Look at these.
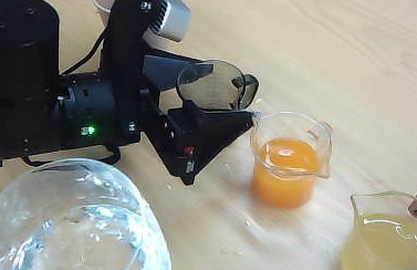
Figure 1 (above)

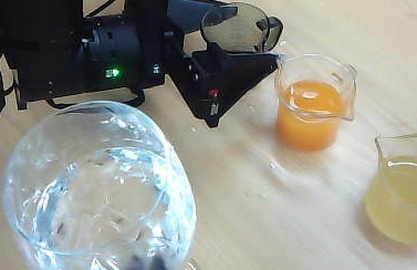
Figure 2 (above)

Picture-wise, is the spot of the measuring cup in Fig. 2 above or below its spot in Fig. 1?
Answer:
above
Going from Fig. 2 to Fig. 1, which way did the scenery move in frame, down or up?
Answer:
down
